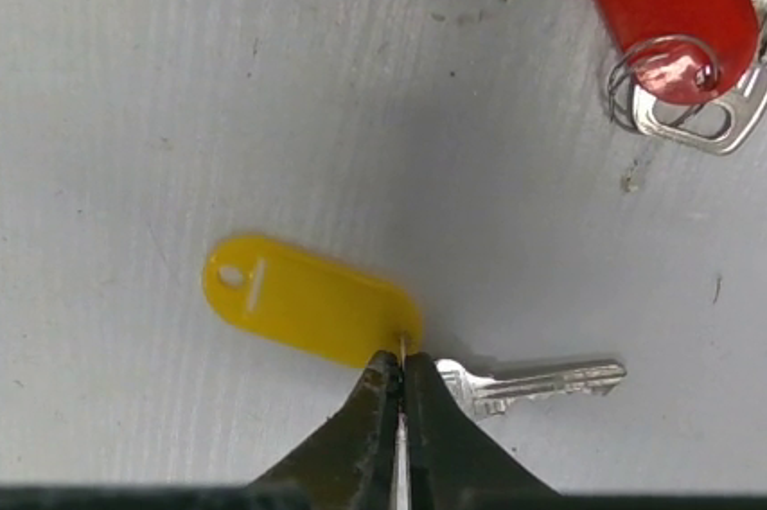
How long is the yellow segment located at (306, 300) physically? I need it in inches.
2.0 inches
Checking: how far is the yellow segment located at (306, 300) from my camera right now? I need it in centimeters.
15.2 centimeters
